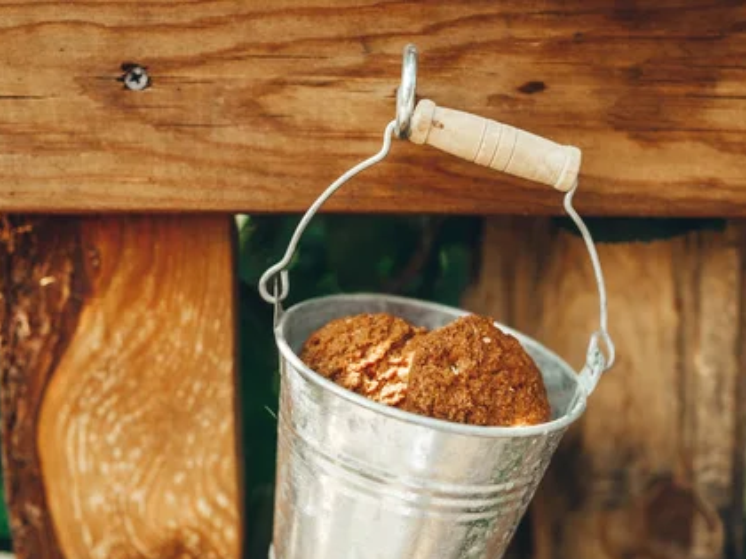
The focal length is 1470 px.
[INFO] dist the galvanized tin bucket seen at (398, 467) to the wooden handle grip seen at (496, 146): 4 inches
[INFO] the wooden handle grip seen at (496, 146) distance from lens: 19 inches
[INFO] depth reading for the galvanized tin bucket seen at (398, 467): 19 inches
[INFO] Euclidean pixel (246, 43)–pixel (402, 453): 6 inches
